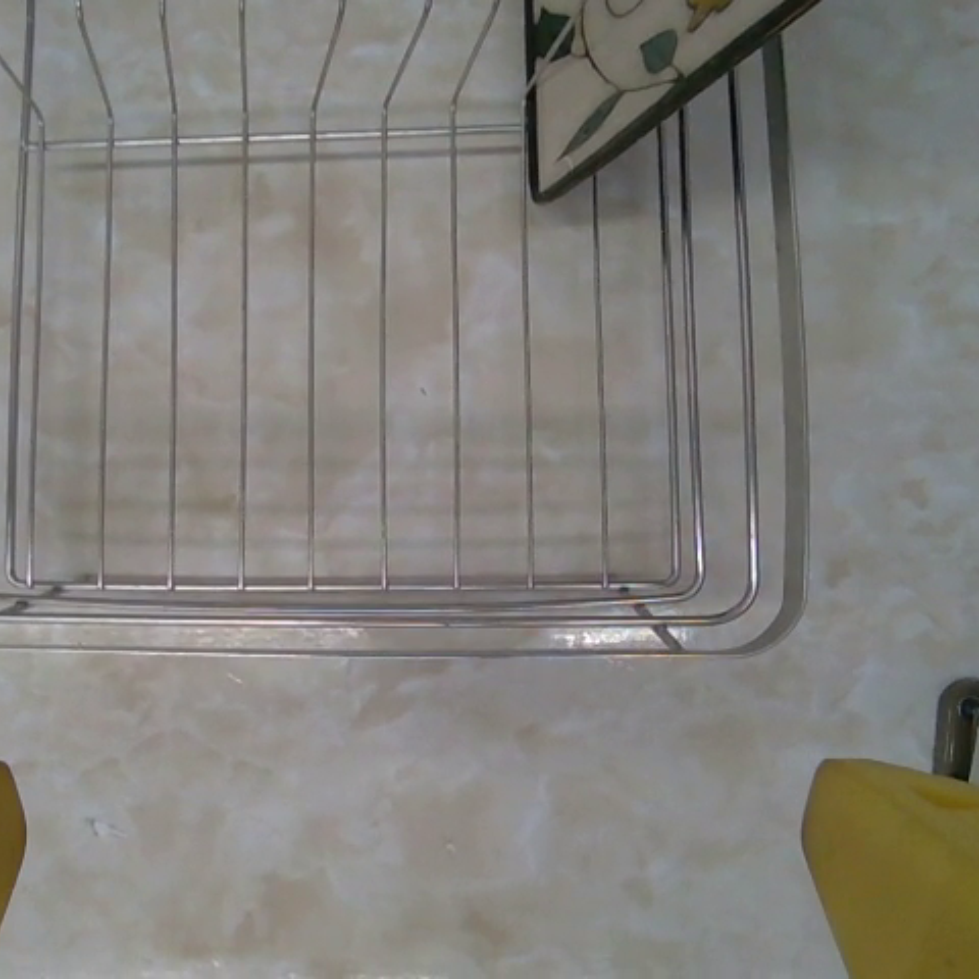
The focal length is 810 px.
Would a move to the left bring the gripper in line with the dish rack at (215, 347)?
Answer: Yes.
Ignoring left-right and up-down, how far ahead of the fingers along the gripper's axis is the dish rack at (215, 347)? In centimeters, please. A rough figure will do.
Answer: About 29 cm.
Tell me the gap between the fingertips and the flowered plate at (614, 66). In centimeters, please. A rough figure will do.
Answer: About 27 cm.
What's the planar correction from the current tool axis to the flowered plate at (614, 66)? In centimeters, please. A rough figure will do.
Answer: 7 cm right, 9 cm up.
